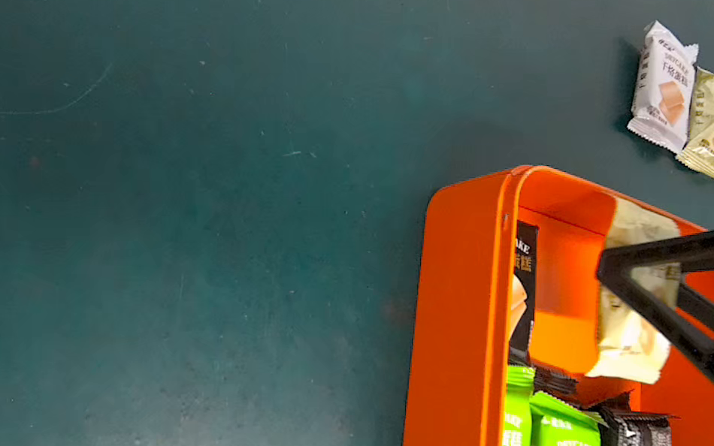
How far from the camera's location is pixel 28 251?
18.1 centimetres

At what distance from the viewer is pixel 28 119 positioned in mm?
186

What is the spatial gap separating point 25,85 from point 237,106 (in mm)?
90

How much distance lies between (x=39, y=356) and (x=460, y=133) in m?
0.241

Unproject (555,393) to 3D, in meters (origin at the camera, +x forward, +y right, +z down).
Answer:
(0.301, 0.106, 0.089)

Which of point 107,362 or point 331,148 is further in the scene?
point 331,148

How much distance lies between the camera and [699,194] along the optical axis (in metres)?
0.427

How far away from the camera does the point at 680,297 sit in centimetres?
26.6

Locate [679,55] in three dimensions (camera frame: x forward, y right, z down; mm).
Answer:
(413, 230, -115)

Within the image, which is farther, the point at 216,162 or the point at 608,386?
the point at 608,386

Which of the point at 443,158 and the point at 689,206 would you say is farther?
the point at 689,206

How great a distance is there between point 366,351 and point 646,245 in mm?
137

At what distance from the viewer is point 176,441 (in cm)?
20.3

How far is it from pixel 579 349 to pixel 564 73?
0.548 ft

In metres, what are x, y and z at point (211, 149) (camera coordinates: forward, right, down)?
(0.225, -0.068, -0.032)

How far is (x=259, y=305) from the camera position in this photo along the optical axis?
0.229 metres

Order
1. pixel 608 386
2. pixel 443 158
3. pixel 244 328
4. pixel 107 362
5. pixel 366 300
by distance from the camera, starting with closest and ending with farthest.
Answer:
pixel 107 362 < pixel 244 328 < pixel 366 300 < pixel 443 158 < pixel 608 386

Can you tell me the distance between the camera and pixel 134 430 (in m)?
0.194

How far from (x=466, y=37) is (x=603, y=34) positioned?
129mm

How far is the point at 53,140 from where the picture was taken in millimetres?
190

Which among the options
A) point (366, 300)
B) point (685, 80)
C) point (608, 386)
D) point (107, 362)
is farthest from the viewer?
point (685, 80)

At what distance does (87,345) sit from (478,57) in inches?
10.36

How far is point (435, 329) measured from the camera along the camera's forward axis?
258 millimetres
